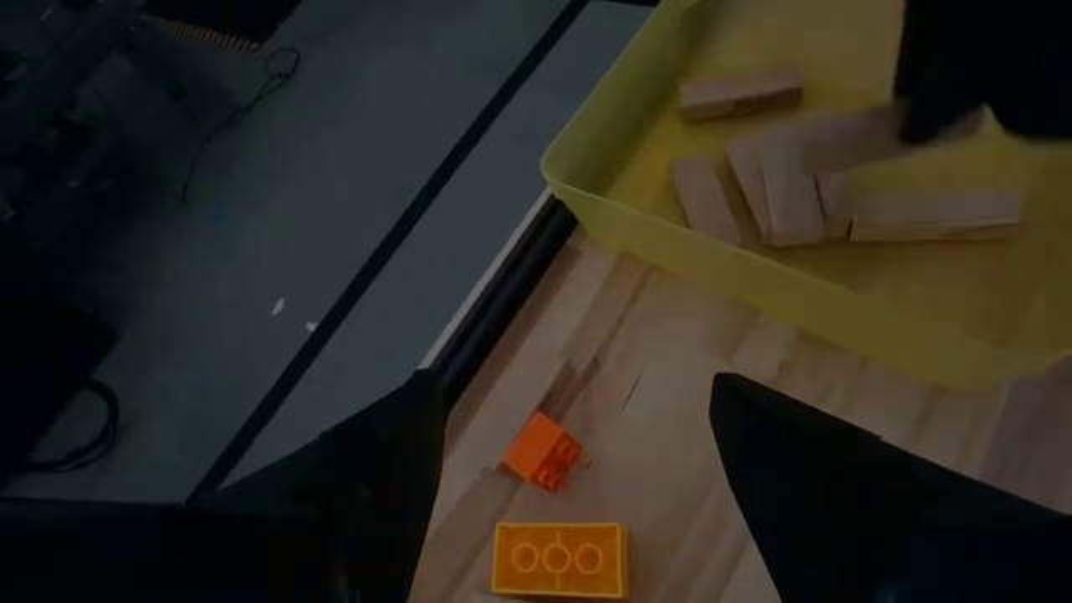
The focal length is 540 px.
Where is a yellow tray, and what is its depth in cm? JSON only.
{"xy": [950, 309], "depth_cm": 26.9}
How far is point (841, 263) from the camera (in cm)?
29.8
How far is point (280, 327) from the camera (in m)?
1.654
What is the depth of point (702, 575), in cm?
25.4
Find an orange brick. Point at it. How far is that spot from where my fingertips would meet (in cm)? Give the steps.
Where the fingertips would meet: at (589, 400), depth ~ 11.0 cm
Orange brick: at (545, 449), depth ~ 27.7 cm
Ahead = object depth - fingertip depth = 27.7 - 11.0 = 16.7 cm
Right of the fingertips ~ -0.7 cm
Down from the fingertips ~ 5.4 cm
Distance = sqrt(ahead**2 + right**2 + down**2) = sqrt(16.7**2 + (-0.7)**2 + 5.4**2) = 17.6 cm
